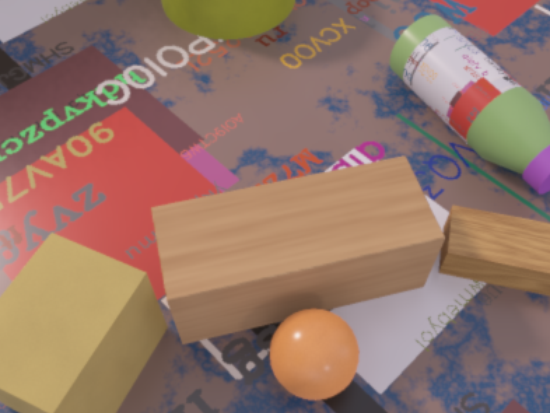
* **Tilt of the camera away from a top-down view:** 36°
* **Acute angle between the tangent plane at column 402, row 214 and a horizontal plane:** 0°
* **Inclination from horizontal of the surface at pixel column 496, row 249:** 0°
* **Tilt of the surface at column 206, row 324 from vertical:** 0°
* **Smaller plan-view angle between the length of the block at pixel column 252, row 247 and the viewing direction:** 76°
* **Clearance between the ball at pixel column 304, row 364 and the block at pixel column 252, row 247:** 0.008 m
